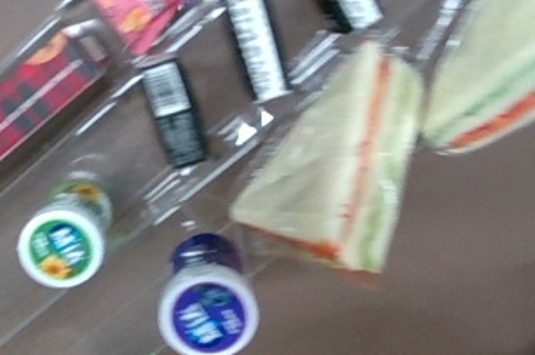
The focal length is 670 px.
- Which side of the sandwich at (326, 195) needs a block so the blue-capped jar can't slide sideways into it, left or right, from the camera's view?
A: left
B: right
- A
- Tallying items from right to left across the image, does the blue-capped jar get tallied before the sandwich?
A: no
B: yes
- A
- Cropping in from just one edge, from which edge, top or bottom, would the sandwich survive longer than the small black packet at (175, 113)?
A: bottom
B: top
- B
